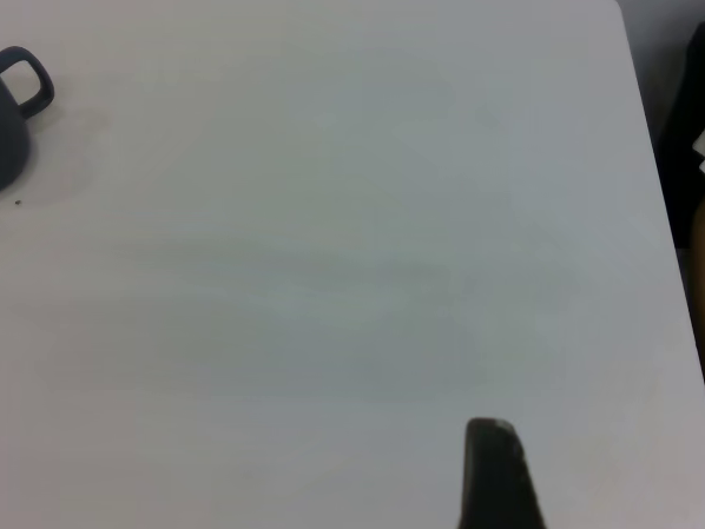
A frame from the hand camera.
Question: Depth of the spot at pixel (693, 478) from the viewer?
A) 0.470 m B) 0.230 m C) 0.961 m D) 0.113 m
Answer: A)

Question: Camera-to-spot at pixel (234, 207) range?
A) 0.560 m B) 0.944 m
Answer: A)

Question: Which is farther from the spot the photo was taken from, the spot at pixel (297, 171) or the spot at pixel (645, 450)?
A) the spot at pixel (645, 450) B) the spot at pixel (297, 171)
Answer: B)

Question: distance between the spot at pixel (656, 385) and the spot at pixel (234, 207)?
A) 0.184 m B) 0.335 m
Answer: B)

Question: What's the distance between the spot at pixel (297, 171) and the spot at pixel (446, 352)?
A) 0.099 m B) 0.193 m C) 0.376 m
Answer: B)

